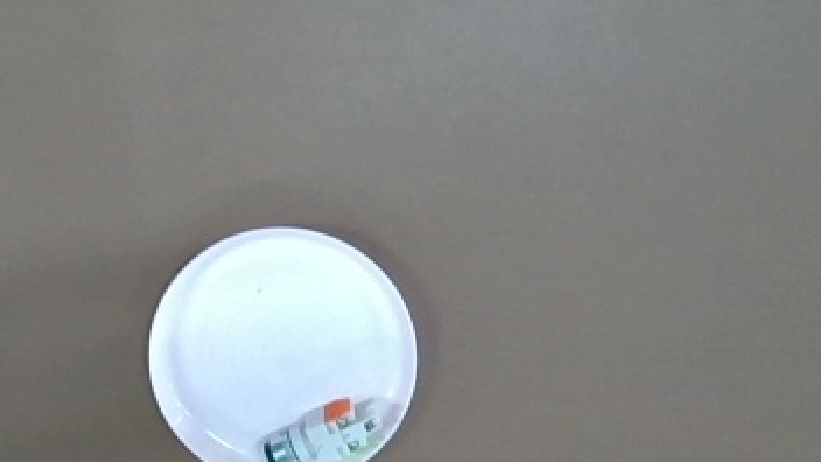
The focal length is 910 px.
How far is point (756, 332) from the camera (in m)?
0.636
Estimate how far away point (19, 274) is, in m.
0.624
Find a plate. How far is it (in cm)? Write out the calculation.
Location: (281, 325)
Edge pixels: (150, 358), (416, 358)
Apparent size = 416 - 150 = 266 px
Physical size ≈ 18.4 cm
Distance from the camera = focal length · physical size / apparent size = 910 · 18.4 / 266 = 62.9 cm
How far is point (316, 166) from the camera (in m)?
0.606
